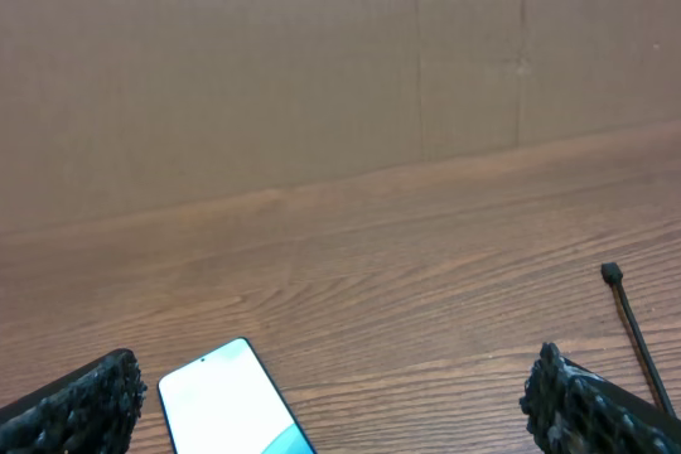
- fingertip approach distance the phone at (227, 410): 127mm
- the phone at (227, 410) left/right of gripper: left
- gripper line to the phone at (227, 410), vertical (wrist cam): down 166mm
